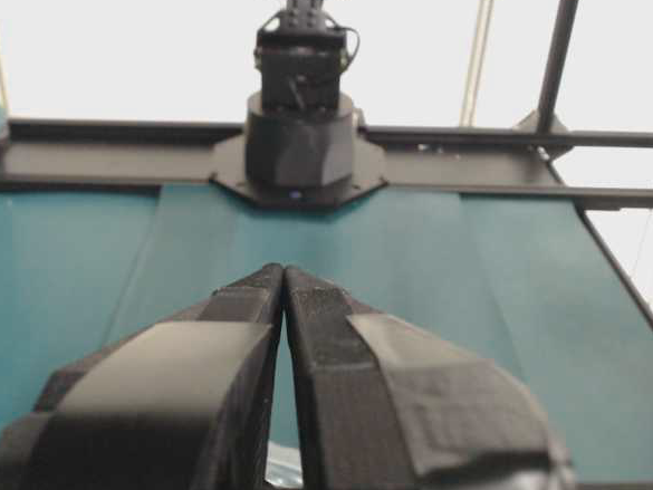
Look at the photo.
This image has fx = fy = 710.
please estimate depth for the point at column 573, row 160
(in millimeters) 883
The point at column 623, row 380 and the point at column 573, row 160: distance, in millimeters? 401
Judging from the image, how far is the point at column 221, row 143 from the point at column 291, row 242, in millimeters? 219
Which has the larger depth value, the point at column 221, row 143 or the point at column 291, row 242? point at column 221, row 143
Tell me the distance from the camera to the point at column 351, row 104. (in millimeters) 762
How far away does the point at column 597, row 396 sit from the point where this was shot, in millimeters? 533
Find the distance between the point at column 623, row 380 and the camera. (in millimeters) 549
